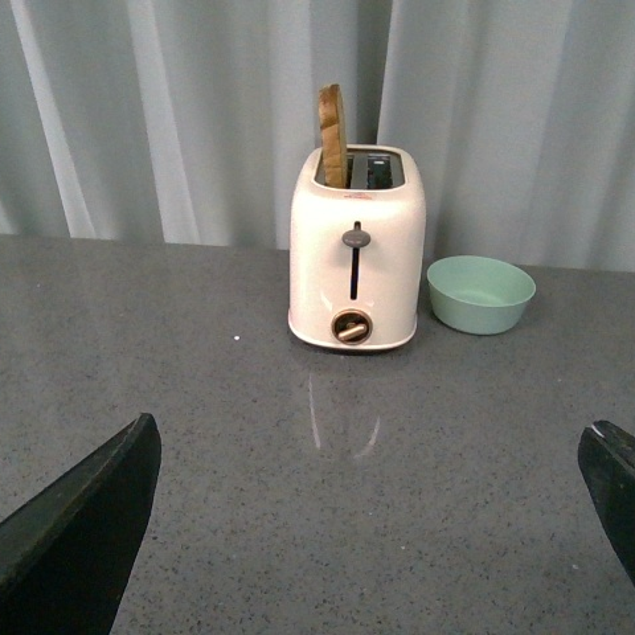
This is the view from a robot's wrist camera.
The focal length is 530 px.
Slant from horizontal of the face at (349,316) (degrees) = 82
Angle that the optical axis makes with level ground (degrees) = 30
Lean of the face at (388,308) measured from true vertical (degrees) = 1
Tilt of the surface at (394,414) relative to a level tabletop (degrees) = 0
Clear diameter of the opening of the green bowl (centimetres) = 11.8
